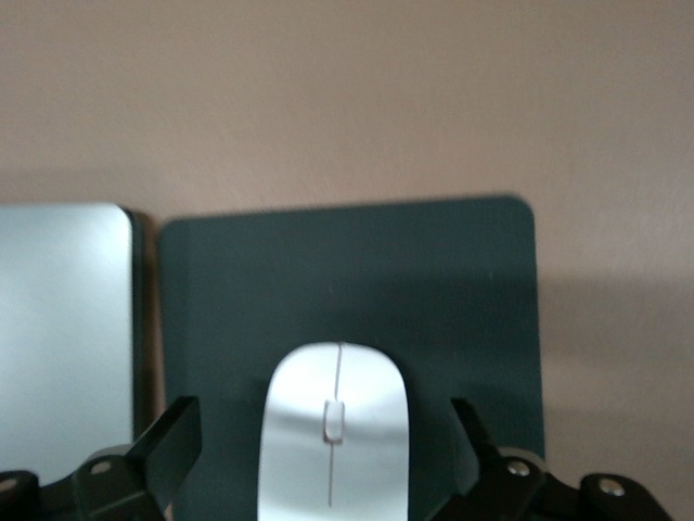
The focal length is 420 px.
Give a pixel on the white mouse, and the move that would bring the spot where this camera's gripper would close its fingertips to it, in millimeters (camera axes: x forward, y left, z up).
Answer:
[337,435], offset (-9, -6, -1)

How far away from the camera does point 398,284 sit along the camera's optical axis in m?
0.17

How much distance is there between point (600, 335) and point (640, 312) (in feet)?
0.06

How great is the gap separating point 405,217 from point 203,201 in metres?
0.09

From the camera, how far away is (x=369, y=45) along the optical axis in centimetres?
17.7

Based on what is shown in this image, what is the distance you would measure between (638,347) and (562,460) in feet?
0.18

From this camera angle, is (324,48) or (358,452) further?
(324,48)

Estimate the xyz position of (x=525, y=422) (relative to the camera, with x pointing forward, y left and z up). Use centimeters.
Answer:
(16.9, -7.1, -6.4)

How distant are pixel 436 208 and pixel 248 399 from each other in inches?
4.52

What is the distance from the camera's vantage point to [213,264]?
0.18 meters

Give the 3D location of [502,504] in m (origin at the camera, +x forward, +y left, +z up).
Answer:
(0.090, -0.033, -0.052)

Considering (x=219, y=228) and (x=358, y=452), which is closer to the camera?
(x=358, y=452)

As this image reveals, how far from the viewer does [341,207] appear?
0.583ft

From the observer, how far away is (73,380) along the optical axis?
0.598ft

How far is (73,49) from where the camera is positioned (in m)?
0.19

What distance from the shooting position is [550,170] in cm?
16.9

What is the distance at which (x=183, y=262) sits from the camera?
18.6cm
